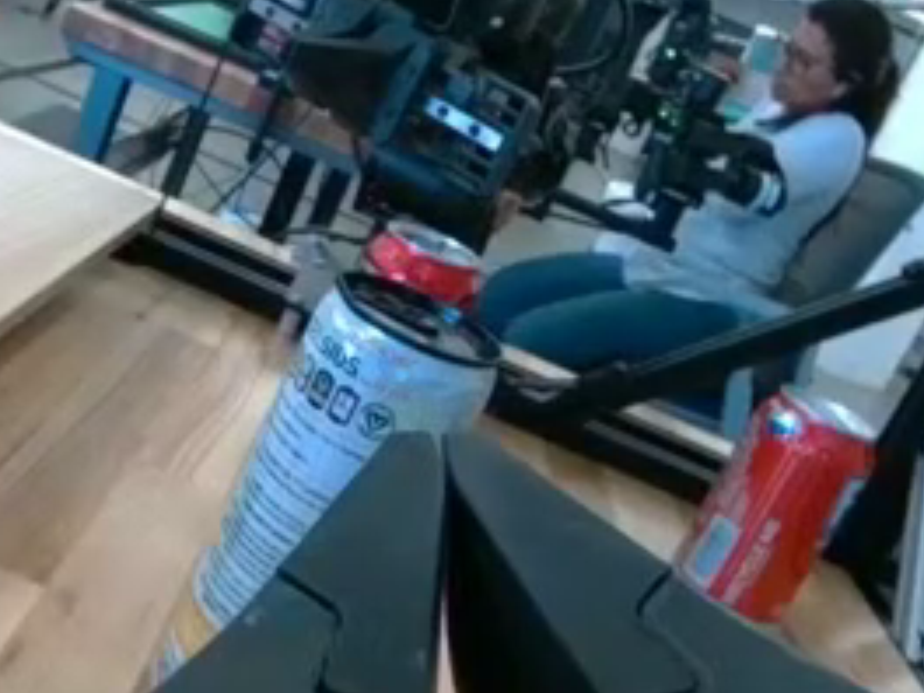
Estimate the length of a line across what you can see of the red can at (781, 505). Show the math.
Physical size ~ 5.8 cm
Edge pixels: (724, 472), (824, 530)
Size in pixels = sqrt((824 - 724)**2 + (530 - 472)**2) = 116 px
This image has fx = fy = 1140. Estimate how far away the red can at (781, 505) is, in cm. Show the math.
Distance from the camera = focal length * physical size / size in pixels = 1140 * 5.8 / 116 = 57.0 cm
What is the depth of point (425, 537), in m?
0.081
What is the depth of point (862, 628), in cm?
67.8
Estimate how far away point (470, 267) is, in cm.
55.9
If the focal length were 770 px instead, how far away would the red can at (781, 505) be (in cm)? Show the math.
Distance from the camera = focal length * physical size / size in pixels = 770 * 5.8 / 116 = 38.5 cm
